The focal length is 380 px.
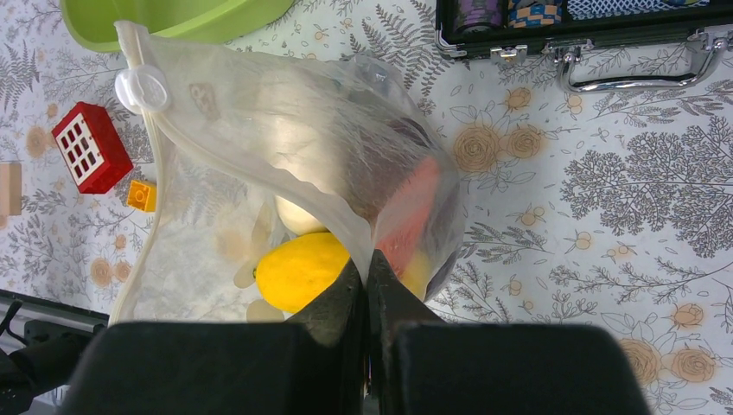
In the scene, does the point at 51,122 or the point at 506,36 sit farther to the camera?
the point at 51,122

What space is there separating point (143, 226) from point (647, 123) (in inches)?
21.50

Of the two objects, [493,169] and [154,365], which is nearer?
[154,365]

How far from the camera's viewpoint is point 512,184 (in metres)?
0.331

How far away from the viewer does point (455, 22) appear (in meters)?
0.308

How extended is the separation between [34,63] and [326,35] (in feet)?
1.510

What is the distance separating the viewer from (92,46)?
38.2 centimetres

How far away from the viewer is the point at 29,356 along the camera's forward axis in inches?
17.86

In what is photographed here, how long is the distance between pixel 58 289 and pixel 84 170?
19.8 centimetres

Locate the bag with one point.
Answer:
(285, 112)

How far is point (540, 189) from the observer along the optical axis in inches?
12.74

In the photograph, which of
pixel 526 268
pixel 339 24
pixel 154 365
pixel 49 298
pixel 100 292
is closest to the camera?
pixel 154 365

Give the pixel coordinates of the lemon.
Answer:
[302,270]

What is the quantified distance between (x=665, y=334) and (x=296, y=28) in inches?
17.38

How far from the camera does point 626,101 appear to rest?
30.1cm

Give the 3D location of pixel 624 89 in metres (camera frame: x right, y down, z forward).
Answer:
(0.207, -0.100, 0.301)

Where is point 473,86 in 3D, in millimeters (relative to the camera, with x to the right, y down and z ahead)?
(94, -114, 339)

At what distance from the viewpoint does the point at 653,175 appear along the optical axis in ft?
0.974

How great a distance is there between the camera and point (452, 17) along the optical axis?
12.21 inches
